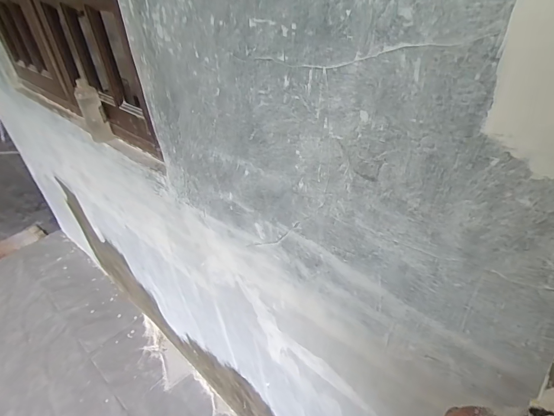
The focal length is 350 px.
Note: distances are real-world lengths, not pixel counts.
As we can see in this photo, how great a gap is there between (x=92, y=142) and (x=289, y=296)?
0.655 metres

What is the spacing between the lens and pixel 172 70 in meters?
0.513

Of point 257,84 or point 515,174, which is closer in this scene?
point 515,174

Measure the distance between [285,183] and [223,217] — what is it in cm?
20.1

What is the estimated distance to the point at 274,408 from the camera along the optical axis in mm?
1000

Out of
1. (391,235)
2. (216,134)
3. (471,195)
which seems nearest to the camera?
(471,195)

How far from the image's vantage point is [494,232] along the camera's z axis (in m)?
0.294

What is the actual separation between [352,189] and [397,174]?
0.201ft

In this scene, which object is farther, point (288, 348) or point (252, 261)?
point (288, 348)

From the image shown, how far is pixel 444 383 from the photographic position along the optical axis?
0.422 metres

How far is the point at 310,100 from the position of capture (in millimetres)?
365

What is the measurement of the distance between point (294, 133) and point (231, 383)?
107.9cm

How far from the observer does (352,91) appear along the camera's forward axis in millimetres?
327

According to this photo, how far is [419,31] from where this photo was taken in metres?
0.261

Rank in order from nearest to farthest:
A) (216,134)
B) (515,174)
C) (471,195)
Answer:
(515,174) < (471,195) < (216,134)

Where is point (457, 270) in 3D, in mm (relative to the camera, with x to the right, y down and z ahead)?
(175, 61, 336)

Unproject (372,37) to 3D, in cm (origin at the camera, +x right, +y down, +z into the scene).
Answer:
(7.9, -14.2, 28.8)

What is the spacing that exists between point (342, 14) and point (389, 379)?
0.484m

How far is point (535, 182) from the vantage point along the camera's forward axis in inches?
10.01

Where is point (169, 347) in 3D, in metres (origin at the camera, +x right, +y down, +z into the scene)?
(-0.516, 0.665, 1.654)

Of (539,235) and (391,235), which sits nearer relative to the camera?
(539,235)

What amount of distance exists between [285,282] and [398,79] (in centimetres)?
39.0

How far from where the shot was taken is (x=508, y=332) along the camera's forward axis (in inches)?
12.92
